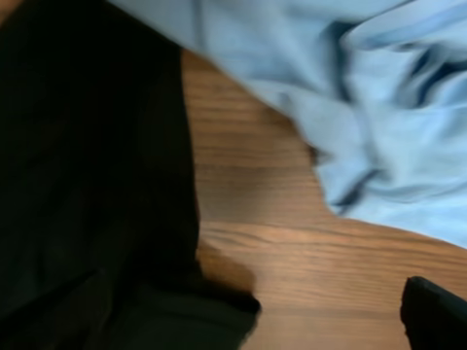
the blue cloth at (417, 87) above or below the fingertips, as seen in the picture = Above.
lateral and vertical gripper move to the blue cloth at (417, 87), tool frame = 0.094 metres right, 0.038 metres up.
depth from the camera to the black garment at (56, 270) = 0.210 metres.
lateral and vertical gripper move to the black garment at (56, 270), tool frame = 0.134 metres left, 0.077 metres down.
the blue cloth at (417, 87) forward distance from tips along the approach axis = 0.118 metres.
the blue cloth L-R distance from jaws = 0.094 metres right.
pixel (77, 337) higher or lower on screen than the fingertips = Lower.
